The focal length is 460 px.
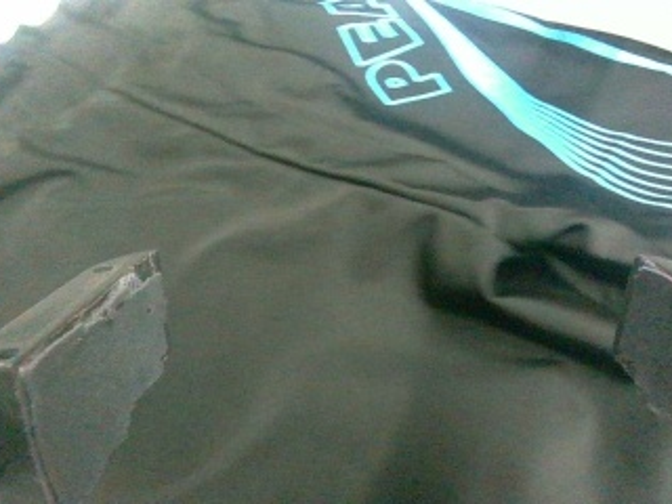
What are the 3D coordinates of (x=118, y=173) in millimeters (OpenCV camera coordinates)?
(-90, -33, 192)

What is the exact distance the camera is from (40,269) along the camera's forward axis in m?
0.16

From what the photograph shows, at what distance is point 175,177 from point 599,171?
0.660ft

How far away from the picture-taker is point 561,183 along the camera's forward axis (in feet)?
0.71

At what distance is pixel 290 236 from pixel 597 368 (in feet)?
0.41

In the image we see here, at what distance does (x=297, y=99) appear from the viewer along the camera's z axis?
227 millimetres

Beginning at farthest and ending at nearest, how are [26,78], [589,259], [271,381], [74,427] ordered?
[26,78]
[589,259]
[271,381]
[74,427]

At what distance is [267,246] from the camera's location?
0.18 metres

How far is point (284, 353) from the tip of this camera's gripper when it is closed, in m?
0.06

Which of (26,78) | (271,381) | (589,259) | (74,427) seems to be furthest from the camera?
(26,78)

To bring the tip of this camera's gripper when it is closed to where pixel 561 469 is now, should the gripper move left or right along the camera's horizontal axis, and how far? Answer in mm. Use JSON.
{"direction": "right", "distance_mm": 61}

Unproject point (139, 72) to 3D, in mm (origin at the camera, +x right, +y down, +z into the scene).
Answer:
(-97, -89, 227)

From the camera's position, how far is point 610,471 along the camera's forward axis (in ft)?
0.48

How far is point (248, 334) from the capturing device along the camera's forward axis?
15.8 cm

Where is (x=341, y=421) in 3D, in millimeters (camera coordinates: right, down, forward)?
(2, 55, 149)

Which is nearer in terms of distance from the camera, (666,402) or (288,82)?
(666,402)

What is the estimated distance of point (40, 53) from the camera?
0.748 feet

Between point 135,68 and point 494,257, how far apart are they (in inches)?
7.66

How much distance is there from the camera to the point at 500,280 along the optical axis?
18.0 cm

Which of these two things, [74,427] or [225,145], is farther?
[225,145]

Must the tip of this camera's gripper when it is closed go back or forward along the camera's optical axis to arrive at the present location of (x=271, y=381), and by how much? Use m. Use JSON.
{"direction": "forward", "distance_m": 0.041}

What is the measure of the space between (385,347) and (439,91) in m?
0.15

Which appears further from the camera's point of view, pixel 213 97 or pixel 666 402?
pixel 213 97

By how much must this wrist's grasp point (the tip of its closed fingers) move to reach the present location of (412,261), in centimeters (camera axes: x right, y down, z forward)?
(1.8, 0.2, 7.2)

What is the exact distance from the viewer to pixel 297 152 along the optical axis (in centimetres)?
20.7

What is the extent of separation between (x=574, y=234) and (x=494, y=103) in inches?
3.58

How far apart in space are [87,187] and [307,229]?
91 mm
